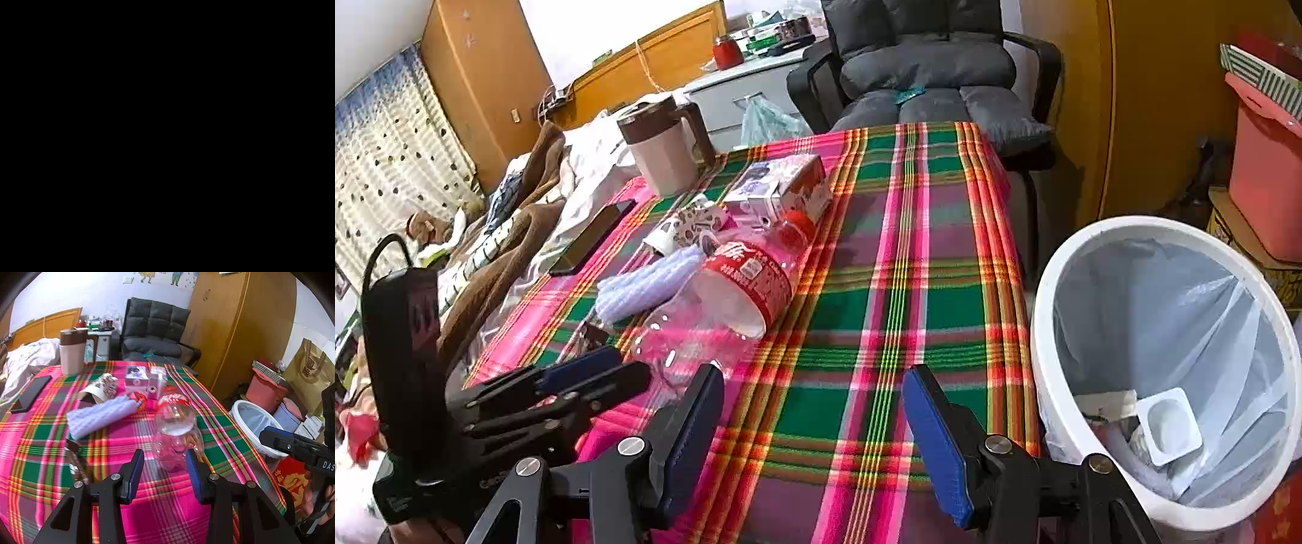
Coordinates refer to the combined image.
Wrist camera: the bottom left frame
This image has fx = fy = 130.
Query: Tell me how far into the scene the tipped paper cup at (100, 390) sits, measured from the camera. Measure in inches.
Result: Approximately 8.0 in.
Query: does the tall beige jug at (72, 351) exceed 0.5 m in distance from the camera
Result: no
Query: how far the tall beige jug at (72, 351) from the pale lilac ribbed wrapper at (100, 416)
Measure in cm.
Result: 24.0 cm
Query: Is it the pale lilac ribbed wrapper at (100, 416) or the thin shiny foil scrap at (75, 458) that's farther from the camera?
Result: The pale lilac ribbed wrapper is the farther one.
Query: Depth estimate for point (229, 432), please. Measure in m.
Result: 0.242 m, roughly.
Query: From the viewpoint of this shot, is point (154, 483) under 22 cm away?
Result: yes
